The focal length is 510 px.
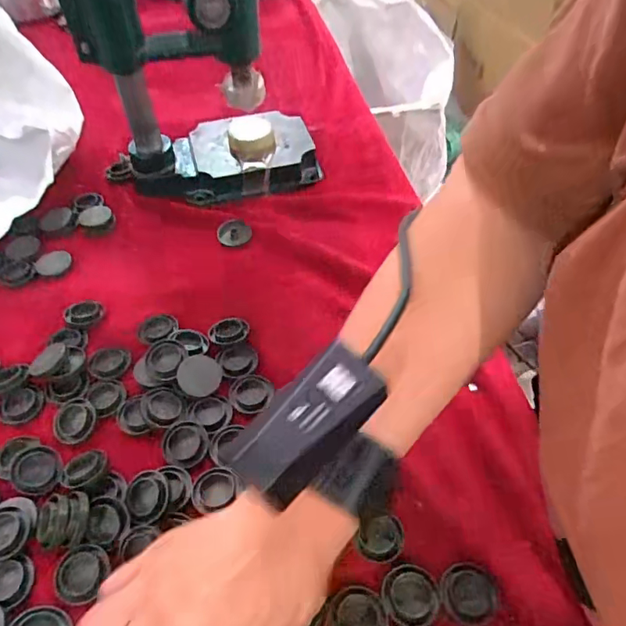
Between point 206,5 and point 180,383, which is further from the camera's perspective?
point 206,5

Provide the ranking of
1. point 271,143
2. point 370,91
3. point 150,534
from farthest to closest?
point 370,91, point 271,143, point 150,534

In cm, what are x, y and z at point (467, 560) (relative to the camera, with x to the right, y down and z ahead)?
(9.2, 14.8, 29.9)

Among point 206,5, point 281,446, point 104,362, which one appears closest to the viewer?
point 281,446

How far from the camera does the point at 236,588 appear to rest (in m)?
0.201

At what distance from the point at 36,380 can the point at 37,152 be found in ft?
1.093

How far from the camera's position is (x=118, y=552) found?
0.302 m

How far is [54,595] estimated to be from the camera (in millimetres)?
284

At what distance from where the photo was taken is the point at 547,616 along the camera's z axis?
276 millimetres

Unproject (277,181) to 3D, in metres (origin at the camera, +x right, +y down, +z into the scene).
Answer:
(-0.037, -0.135, 0.542)

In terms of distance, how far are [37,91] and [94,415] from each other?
1.367ft

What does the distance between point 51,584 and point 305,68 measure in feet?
2.216

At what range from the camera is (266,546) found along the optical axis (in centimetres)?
21.4

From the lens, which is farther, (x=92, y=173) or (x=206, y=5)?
(x=92, y=173)

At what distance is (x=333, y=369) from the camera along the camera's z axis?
0.204 metres

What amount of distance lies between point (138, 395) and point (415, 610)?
0.240 m

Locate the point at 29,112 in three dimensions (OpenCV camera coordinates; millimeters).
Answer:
(-318, -222, 576)

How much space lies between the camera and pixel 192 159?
0.555 meters

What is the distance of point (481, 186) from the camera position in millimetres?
238

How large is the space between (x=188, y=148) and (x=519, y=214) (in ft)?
1.387

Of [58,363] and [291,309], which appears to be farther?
[291,309]

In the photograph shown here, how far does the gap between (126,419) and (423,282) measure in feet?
0.770

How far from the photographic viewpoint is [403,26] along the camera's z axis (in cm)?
99.8
